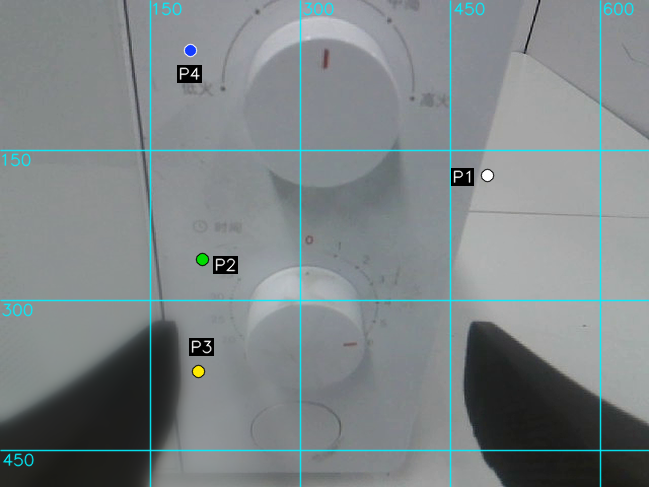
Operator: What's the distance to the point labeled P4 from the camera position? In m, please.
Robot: ~0.124 metres
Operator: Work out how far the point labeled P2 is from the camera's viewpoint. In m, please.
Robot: ~0.156 metres
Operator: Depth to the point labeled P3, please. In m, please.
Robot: ~0.181 metres
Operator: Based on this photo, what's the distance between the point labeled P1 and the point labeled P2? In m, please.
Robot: ~0.420 metres
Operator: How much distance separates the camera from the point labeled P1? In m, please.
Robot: ~0.518 metres
